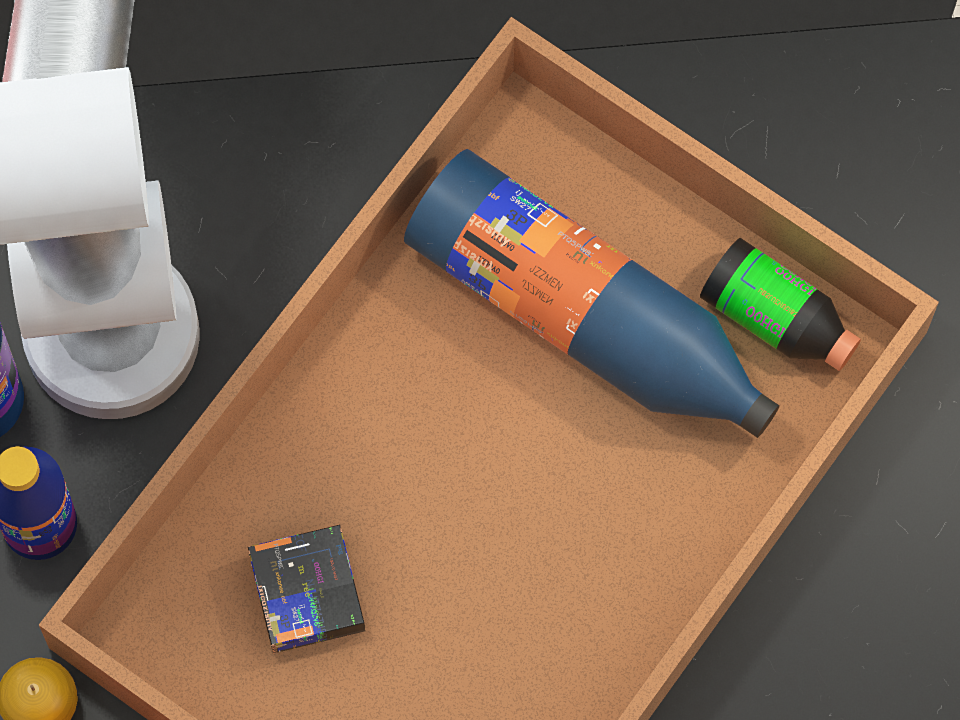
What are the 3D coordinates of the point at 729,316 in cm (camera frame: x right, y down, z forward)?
(19.3, -3.4, 290.1)

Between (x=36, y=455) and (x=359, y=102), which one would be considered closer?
(x=36, y=455)

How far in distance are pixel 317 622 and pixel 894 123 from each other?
2.014 ft

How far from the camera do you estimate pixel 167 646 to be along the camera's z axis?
2.85m

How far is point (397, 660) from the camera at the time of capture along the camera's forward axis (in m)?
2.84

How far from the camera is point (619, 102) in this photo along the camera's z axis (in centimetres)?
290.5

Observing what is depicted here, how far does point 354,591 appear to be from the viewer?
283.1cm

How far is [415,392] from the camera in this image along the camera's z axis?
2.91 m

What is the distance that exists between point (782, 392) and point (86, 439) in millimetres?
539

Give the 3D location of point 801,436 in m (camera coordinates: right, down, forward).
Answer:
(0.248, 0.059, 2.900)

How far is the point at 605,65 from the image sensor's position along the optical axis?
2995 mm

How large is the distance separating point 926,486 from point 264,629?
0.52 meters

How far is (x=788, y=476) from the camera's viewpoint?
2890mm

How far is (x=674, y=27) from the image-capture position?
3328 mm

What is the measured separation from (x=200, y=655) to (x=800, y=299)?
20.93 inches

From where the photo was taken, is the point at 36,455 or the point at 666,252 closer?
the point at 36,455

